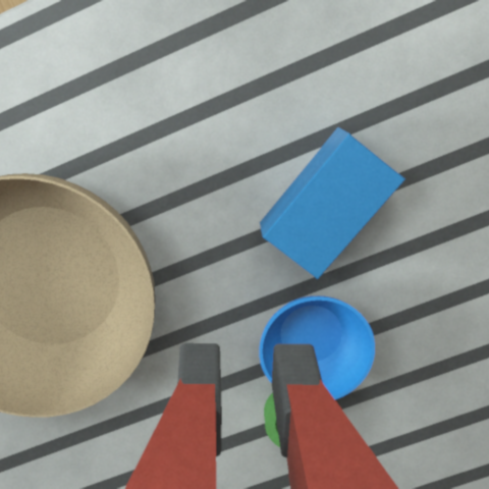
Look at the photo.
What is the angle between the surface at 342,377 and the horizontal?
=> 64°
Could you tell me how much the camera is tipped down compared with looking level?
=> 74°
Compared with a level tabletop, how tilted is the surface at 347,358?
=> 57°
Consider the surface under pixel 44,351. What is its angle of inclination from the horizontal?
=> 35°
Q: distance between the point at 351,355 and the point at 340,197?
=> 13 cm
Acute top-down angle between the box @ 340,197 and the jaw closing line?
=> 52°
